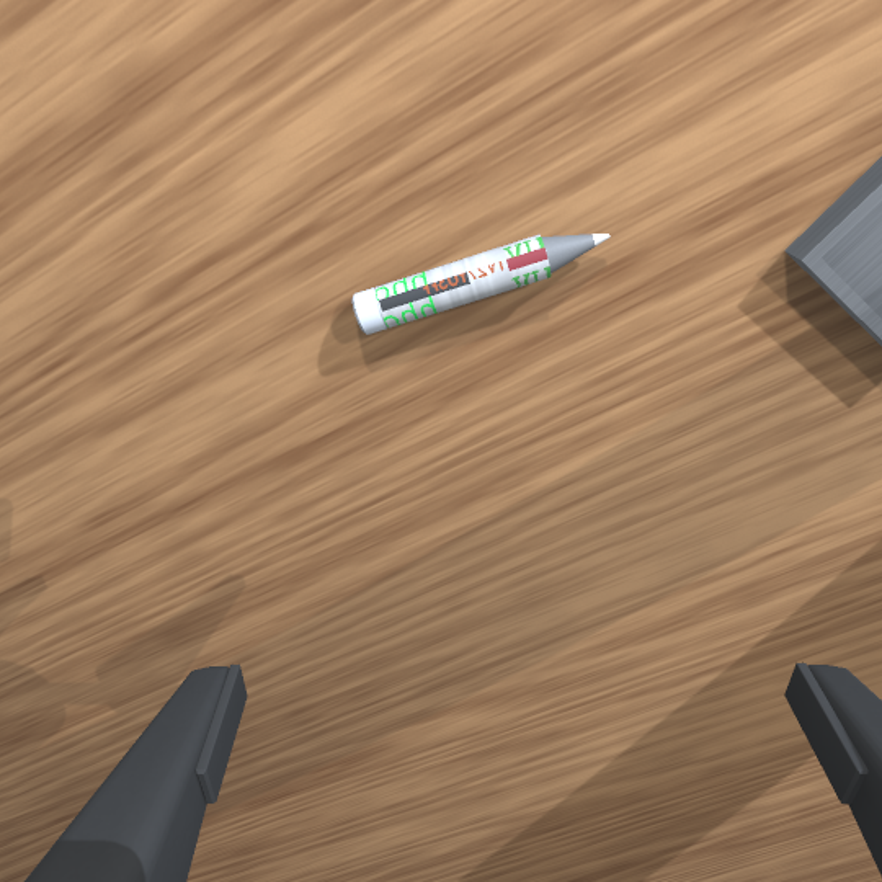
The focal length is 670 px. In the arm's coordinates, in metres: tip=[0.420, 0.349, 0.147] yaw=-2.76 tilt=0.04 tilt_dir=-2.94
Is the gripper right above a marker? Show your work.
Marker: at (467, 280)
Spot straight below the gripper: (455, 303)
Gap right in the image ≈ 0.005 m
Gap up in the image ≈ 0.009 m
Image right, in the arm's axes = (cos(yaw), sin(yaw)) = (cos(-2.76), sin(-2.76)) = (-0.928, -0.372)
Image up, in the arm's axes = (-sin(yaw), cos(yaw)) = (0.372, -0.928)
Move = gap right · image right + gap up · image up = 0.005 · (-0.928, -0.372) + 0.009 · (0.372, -0.928) = (-0.001, -0.010) m
Goal = tip + move = (0.420, 0.349) + (-0.001, -0.010) = (0.419, 0.339) m
Length of the move = √((-0.001)² + (-0.010)²) = 0.010 m
Lined up (within 0.02 m)? 0.010 < 0.02, so yes
